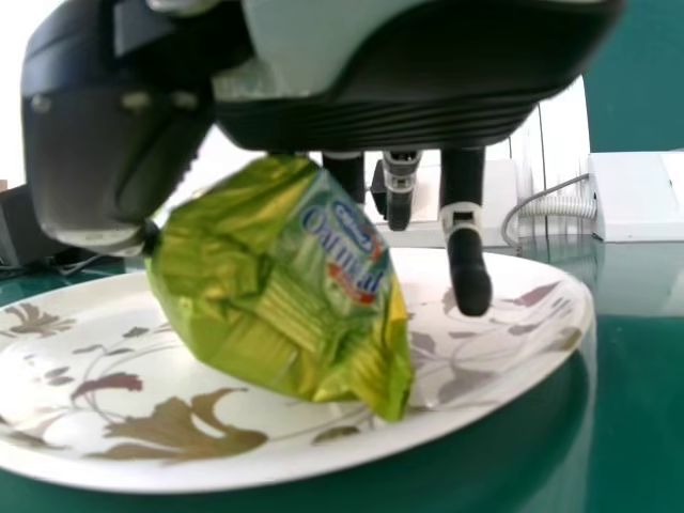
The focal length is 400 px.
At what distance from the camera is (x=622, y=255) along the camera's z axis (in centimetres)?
29.0

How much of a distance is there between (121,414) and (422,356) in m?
0.088

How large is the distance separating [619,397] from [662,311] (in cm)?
8.7

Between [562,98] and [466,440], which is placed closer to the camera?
[466,440]

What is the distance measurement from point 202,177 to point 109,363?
0.578 metres

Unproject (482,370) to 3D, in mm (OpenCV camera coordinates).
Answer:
(32, 31, 106)

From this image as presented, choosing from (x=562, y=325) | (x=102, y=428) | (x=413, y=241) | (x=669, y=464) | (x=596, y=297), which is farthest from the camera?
(x=413, y=241)

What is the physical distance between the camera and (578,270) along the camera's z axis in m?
0.252

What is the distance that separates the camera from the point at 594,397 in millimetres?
93

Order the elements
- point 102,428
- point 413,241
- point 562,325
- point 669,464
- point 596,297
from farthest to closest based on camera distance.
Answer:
1. point 413,241
2. point 596,297
3. point 562,325
4. point 102,428
5. point 669,464

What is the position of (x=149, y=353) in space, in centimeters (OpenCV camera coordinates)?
(-8.2, 3.7, 13.7)

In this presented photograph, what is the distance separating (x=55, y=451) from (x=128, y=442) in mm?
19

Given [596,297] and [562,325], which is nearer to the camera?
[562,325]

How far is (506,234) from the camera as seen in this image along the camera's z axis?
38.2 cm

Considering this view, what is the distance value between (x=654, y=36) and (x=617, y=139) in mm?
150

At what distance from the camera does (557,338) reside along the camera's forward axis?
9.0 centimetres

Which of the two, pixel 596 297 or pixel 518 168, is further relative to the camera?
pixel 518 168

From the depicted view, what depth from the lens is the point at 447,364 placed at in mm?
112

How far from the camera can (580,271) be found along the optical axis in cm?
24.7

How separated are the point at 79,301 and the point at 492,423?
24.5 cm

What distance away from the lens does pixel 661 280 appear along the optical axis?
7.91 inches

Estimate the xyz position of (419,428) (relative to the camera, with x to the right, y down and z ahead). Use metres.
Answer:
(0.009, 0.028, 0.061)

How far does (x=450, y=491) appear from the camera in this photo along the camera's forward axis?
67 millimetres
